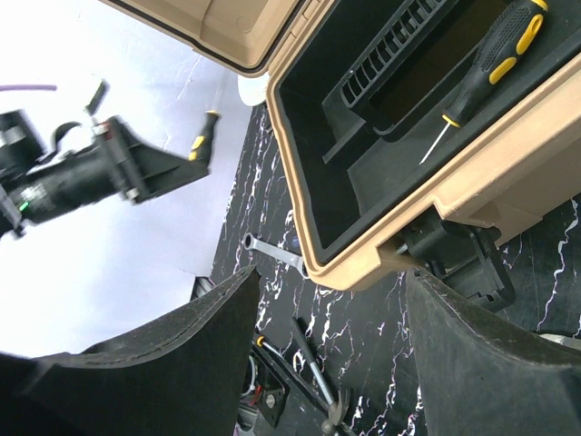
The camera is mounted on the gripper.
Q1. Gust hitting the screwdriver at 513,31 on its outward-facing side: would it move left or right in the photo?
A1. Left.

Q2. To centre the screwdriver at 513,31 in a zoomed-in view, which direction should the image itself be dragged, left or right?
A2. Left.

